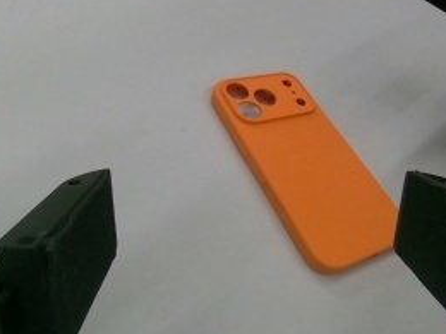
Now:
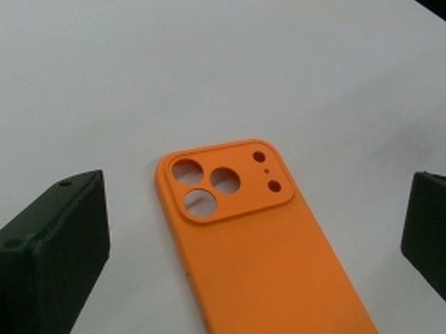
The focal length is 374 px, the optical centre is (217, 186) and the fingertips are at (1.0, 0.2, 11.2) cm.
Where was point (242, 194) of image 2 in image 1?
[278, 106]
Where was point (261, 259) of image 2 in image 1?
[298, 146]
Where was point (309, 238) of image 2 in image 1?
[330, 135]
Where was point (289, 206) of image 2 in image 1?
[312, 114]
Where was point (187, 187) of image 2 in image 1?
[239, 100]
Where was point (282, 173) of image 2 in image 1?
[304, 94]
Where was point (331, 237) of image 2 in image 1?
[345, 140]
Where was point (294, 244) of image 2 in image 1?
[319, 138]
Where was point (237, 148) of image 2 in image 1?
[270, 77]
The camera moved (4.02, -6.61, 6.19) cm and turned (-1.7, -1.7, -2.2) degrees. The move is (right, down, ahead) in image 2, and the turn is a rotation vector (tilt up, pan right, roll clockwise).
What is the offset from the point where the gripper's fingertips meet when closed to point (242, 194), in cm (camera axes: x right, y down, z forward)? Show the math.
Same point in image 1: (278, 106)
Lens distortion: small
Corrected for the turn = (278, 106) rotated by (1.7, 1.7, 2.2) degrees = (293, 97)
Shift in y = 97 - 194 = -97 px
Pixels from centre = 97 - 186 = -89 px
Depth = (focal length * move down - pixels from centre * move ahead) / shift = (374 * (-6.61) - (-89) * 6.19) / (-97) = (-2472.14 - (-550.91)) / (-97) = -1921.23 / (-97) = 19.8 cm
Right of the camera = (x - centre x) * depth / focal length = (242 - 217) * 19.8 / 374 = 1.3 cm
Down from the camera = (y - centre y) * depth / focal length = (194 - 186) * 19.8 / 374 = 0.4 cm
From the fingertips = (right, down, depth) - fingertips = (1.3, 0.4, 19.8) - (1.0, 0.2, 11.2) = (0.3, 0.2, 8.6) cm
Would closing now pinch that exact spot? no
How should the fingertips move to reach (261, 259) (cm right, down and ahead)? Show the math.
Same point in image 1: (298, 146)
Lens distortion: small
Corrected for the turn = (298, 146) rotated by (1.7, 1.7, 2.2) degrees = (312, 138)
Shift in y = 138 - 259 = -121 px
Pixels from centre = 138 - 186 = -48 px
Depth = (focal length * move down - pixels from centre * move ahead) / shift = (374 * (-6.61) - (-48) * 6.19) / (-121) = (-2472.14 - (-297.12)) / (-121) = -2175.02 / (-121) = 18.0 cm
Right of the camera = (x - centre x) * depth / focal length = (261 - 217) * 18.0 / 374 = 2.1 cm
Down from the camera = (y - centre y) * depth / focal length = (259 - 186) * 18.0 / 374 = 3.5 cm
From the fingertips = (right, down, depth) - fingertips = (2.1, 3.5, 18.0) - (1.0, 0.2, 11.2) = (1.1, 3.3, 6.8) cm
Would closing now pinch that exact spot? no
